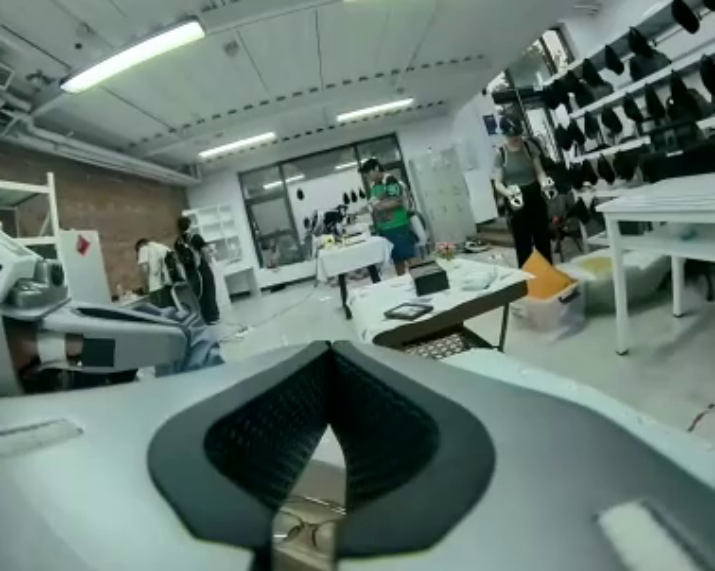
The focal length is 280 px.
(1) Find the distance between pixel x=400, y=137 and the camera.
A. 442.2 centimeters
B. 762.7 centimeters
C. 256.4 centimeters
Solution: A
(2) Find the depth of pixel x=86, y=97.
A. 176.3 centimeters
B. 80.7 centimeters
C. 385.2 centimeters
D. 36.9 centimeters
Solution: A
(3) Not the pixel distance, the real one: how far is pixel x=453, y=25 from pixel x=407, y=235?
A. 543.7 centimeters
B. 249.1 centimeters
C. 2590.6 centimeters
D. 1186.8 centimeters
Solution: B
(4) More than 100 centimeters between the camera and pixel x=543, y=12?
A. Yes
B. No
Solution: A
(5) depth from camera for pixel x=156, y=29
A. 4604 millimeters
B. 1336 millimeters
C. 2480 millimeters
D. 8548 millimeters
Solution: B
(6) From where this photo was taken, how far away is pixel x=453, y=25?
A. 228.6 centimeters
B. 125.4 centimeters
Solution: A
